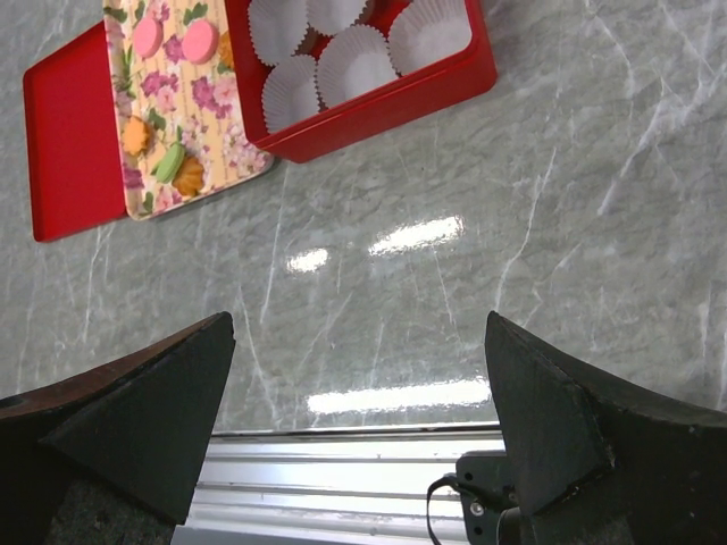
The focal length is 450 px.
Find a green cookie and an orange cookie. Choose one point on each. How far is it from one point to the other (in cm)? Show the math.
Green cookie: at (173, 159), depth ≈ 45.9 cm
Orange cookie: at (134, 139), depth ≈ 50.3 cm
Difference across the image ≈ 7.3 cm
Depth difference = 50.3 - 45.9 = 4.4 cm
Total distance = √(difference across the image² + depth difference²) = √(7.3² + 4.4²) = 8.5 cm
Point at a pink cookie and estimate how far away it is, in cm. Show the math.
Location: (200, 40)
Edges: (190, 62), (209, 24)
Span in pixels = √((209 - 190)² + (62 - 24)²) = 42 px
Actual span ≈ 4.3 cm
Depth = focal length · actual span / span in pixels = 450 · 4.3 / 42 = 46.1 cm
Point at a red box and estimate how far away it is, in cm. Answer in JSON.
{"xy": [466, 74], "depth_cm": 31.4}
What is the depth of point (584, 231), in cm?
31.3
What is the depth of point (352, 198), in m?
0.396
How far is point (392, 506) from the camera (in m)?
0.372
